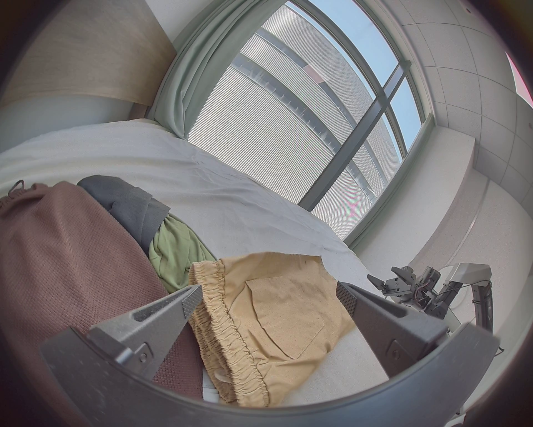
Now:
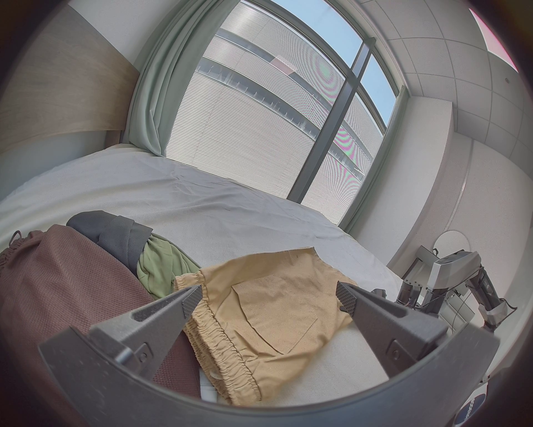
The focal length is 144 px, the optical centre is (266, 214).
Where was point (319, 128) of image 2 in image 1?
[340, 142]
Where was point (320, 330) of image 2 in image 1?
[326, 338]
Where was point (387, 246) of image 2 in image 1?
[386, 271]
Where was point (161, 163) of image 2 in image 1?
[183, 146]
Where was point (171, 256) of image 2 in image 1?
[189, 241]
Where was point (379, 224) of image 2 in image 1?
[383, 247]
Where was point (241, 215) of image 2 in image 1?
[256, 213]
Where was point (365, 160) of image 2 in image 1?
[380, 181]
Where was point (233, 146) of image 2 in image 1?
[254, 144]
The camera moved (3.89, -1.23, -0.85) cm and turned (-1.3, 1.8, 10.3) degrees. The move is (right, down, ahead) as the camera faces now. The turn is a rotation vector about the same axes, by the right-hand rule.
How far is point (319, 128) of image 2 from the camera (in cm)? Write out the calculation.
Same point in image 1: (340, 142)
Lens distortion: too large to triangulate
Depth ≈ 134.0 cm
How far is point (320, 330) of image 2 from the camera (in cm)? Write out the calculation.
Same point in image 1: (326, 338)
Lens distortion: too large to triangulate
Depth ≈ 18.3 cm
